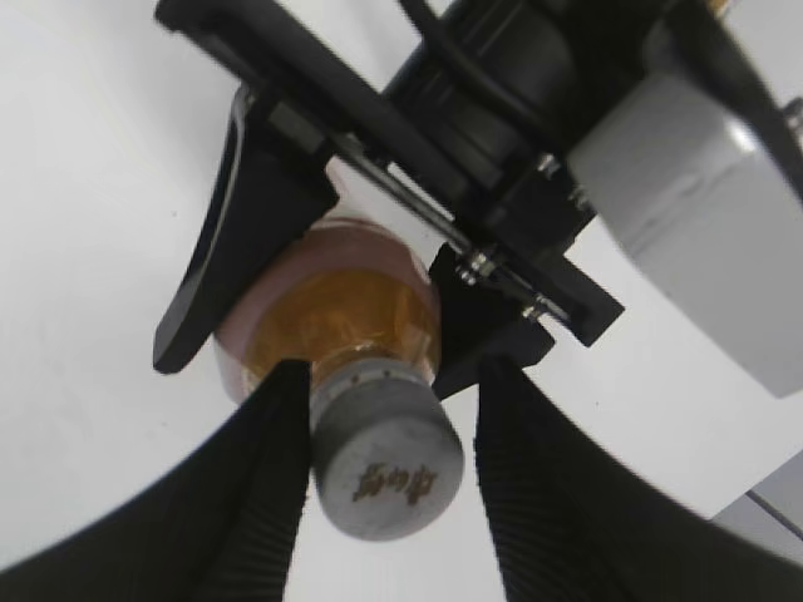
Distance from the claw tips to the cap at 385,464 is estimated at 1.3 cm.
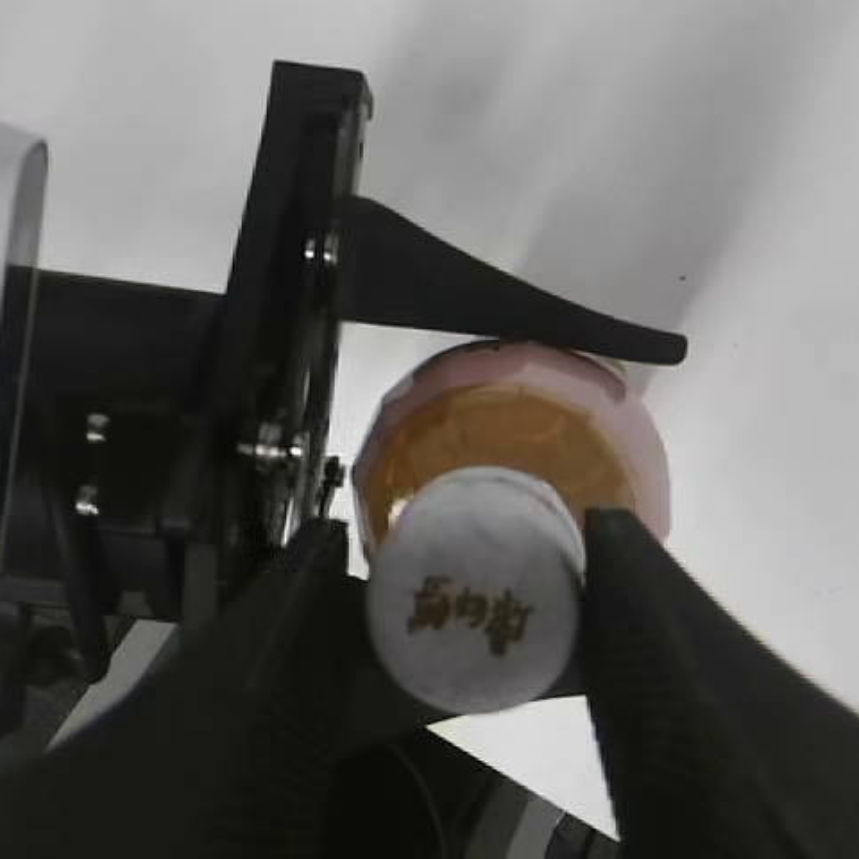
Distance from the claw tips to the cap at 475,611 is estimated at 1.1 cm.
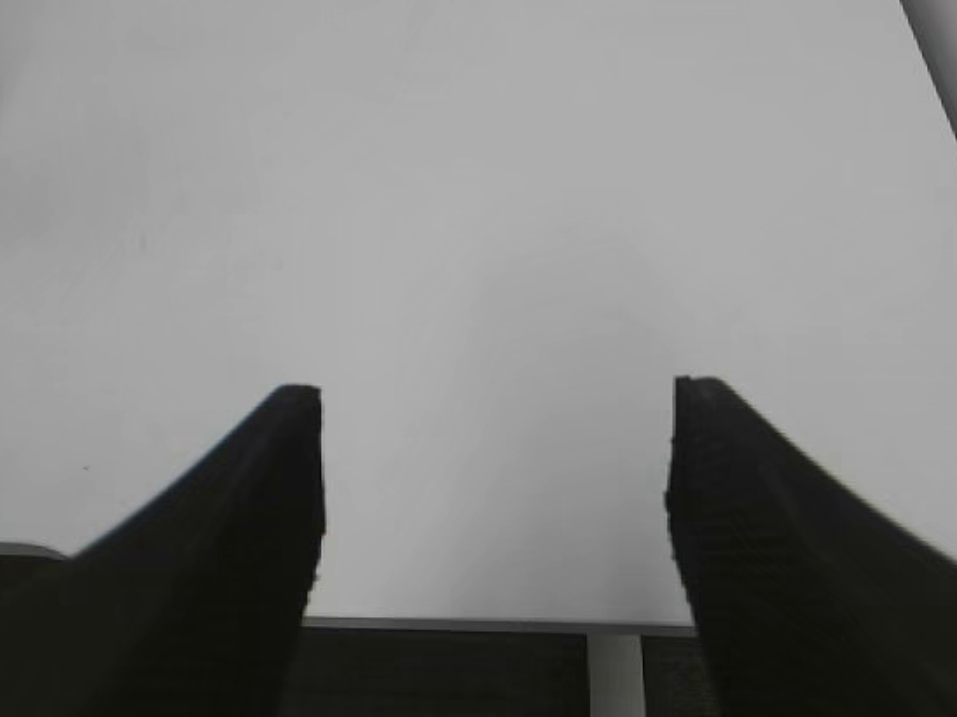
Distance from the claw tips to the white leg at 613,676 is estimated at 29.7 cm.
